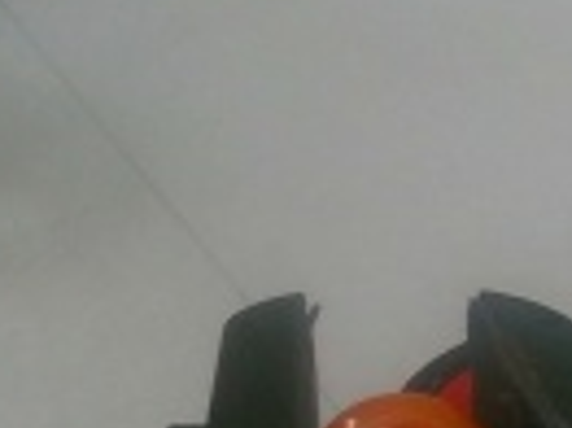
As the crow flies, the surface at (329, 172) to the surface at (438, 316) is 6.8 cm.
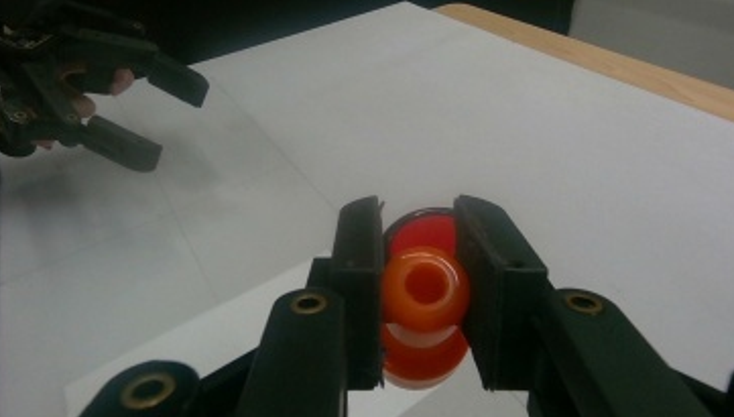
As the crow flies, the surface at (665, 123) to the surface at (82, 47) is 42.4 cm.
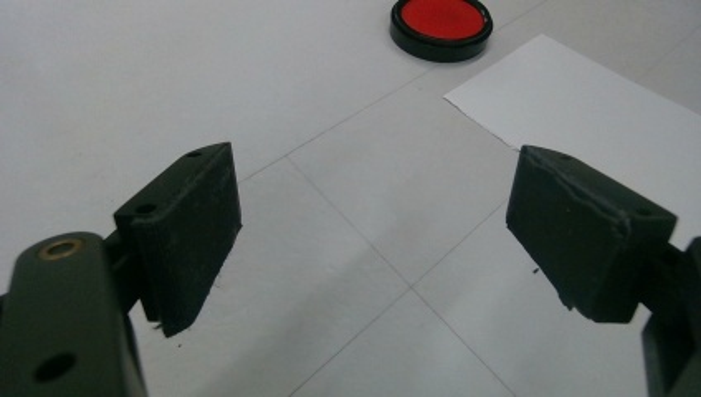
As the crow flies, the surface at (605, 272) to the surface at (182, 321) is 8.7 cm.
